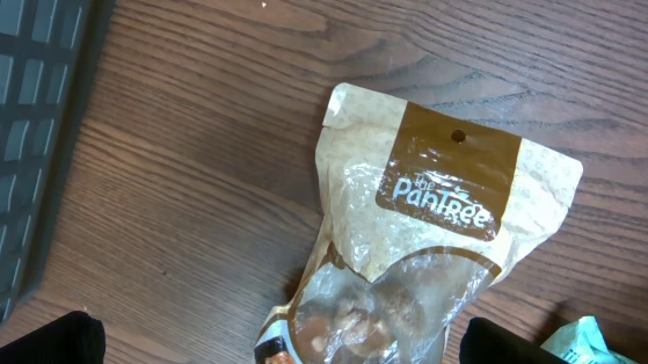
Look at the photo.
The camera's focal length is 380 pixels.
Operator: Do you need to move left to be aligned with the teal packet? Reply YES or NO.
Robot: NO
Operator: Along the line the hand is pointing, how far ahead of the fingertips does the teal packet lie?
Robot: 9.4 centimeters
